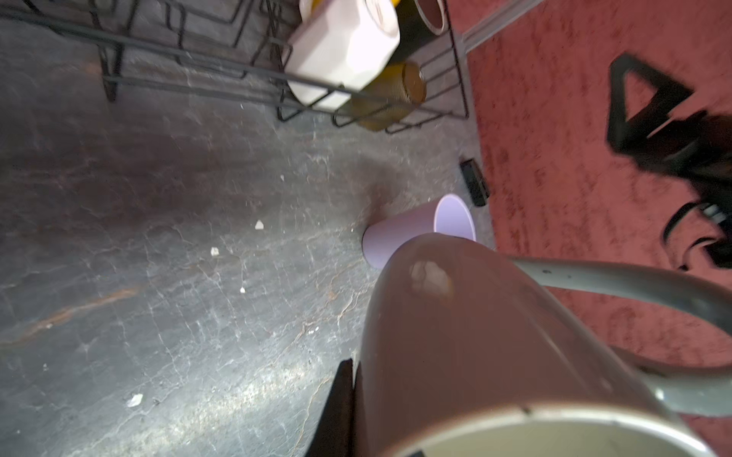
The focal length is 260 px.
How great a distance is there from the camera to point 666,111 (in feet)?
0.785

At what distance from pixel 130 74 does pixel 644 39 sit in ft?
2.752

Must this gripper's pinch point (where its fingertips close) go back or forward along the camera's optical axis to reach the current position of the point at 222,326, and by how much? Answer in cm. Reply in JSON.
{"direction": "forward", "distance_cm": 14.4}

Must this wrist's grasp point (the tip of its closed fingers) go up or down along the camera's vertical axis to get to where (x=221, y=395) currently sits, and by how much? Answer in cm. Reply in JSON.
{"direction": "down", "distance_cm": 9.0}

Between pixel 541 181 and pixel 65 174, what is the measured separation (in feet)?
2.642

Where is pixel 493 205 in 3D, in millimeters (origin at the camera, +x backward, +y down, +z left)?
(-726, -56, -368)

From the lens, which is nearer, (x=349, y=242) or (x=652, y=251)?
(x=349, y=242)

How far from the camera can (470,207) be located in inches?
23.53

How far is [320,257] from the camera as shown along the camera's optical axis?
1.038 ft

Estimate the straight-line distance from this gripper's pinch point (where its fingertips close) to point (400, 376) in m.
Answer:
0.039

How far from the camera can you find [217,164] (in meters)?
0.254

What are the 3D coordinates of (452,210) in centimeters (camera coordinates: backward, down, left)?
(-31.1, -1.9, -10.8)

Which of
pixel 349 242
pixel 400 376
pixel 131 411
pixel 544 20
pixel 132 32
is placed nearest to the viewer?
pixel 400 376

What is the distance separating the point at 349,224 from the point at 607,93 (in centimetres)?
63.5

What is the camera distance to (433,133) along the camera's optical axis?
538 millimetres

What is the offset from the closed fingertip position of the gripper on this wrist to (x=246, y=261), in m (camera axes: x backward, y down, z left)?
(-0.165, -0.018, 0.117)

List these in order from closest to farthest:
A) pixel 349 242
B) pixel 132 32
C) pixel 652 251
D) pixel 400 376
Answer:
pixel 400 376
pixel 132 32
pixel 349 242
pixel 652 251

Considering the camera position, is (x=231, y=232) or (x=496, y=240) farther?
(x=496, y=240)

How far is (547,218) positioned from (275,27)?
0.681m

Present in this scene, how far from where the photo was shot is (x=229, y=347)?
0.786 feet

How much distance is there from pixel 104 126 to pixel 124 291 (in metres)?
0.123

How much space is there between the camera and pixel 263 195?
0.918 feet

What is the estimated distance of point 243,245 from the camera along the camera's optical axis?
25.9cm

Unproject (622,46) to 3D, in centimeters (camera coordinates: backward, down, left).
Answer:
(-53.1, -34.9, -53.7)

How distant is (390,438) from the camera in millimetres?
53

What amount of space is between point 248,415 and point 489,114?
818 mm

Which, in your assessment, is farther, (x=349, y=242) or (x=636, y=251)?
(x=636, y=251)
